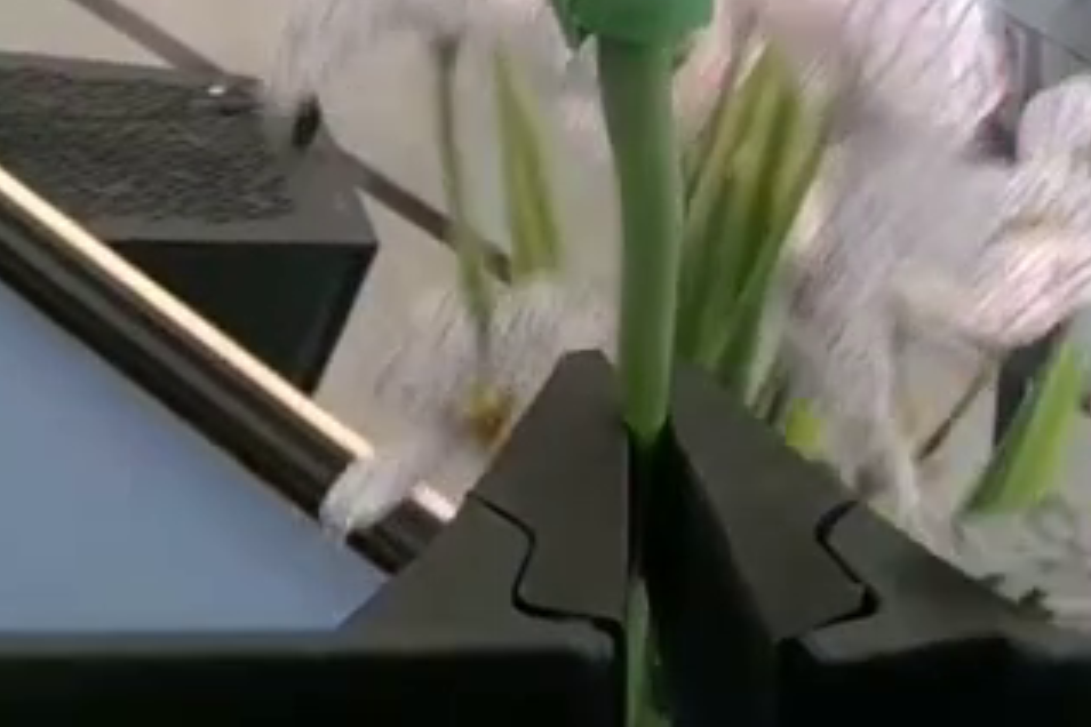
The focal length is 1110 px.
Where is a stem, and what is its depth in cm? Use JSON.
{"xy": [636, 63], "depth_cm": 8.5}
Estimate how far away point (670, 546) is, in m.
0.09
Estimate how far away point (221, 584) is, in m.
0.37
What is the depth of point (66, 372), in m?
0.41
